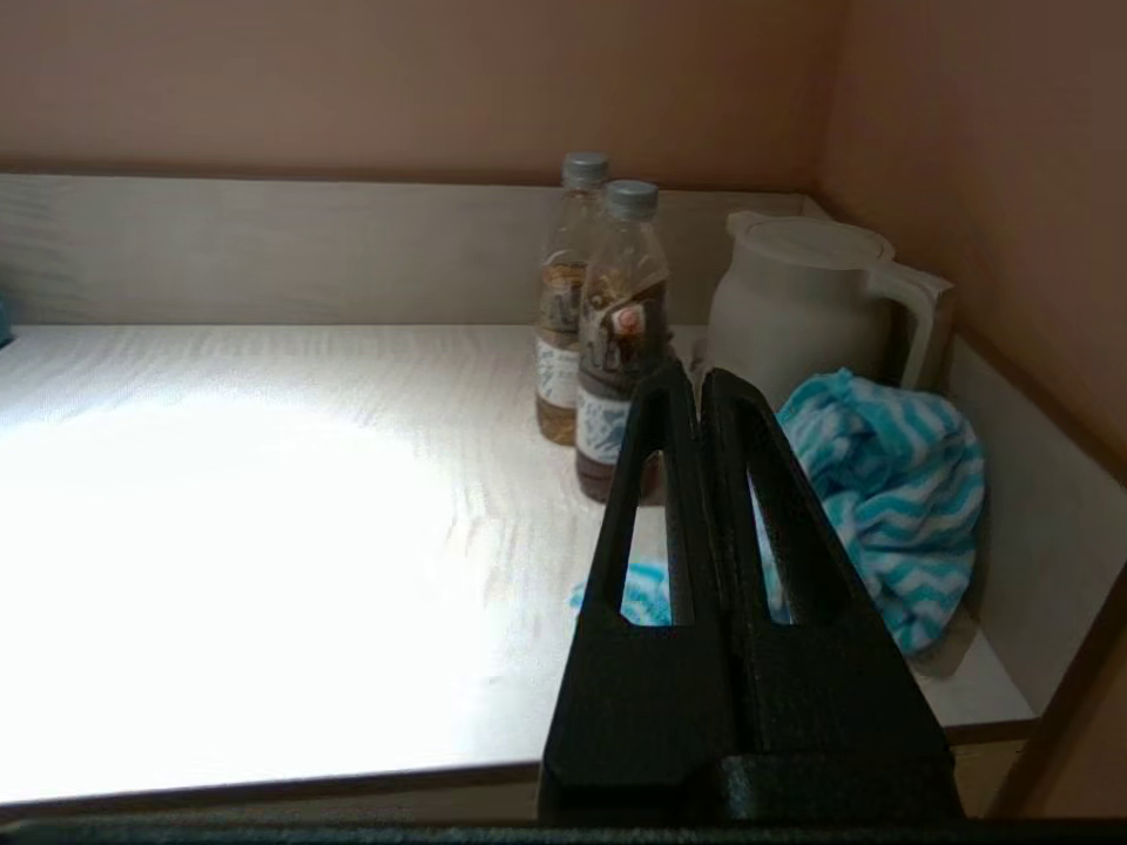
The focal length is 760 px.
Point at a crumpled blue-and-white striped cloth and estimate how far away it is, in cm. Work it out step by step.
Pixel: (886, 492)
Endpoints: (845, 369), (962, 593)
Apparent span = √((962 − 845)² + (593 − 369)²) = 253 px
Physical span ≈ 15.7 cm
Depth = focal length × physical span ÷ apparent span = 760 × 15.7 ÷ 253 = 47.2 cm
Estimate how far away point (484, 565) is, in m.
0.524
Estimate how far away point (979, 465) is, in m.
0.471
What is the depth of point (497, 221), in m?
0.765
